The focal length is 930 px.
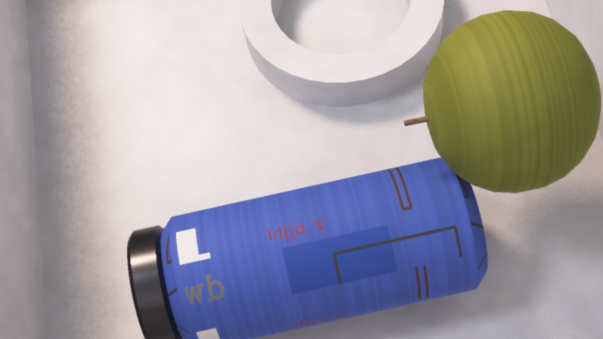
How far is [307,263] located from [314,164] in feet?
0.322

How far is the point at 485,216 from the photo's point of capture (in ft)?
1.505

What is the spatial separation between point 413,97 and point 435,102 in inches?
4.62

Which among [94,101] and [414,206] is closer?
[414,206]

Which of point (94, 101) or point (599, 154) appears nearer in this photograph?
point (599, 154)

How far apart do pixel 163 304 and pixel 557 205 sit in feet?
0.653

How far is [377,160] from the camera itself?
1.572ft

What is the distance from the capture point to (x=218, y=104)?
50.4cm

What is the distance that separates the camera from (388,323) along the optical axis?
43.8 cm

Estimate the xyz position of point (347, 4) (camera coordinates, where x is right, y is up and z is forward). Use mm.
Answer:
(26, 94, 527)

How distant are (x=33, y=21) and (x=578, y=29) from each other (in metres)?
0.307

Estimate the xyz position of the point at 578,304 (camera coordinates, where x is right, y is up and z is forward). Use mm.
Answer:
(129, -63, 433)

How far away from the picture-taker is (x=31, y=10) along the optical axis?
548 millimetres

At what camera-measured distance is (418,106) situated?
0.492m

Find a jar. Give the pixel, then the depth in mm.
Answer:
(307, 257), 393 mm

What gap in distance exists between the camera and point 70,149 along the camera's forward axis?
0.500 metres

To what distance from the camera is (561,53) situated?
14.22 inches
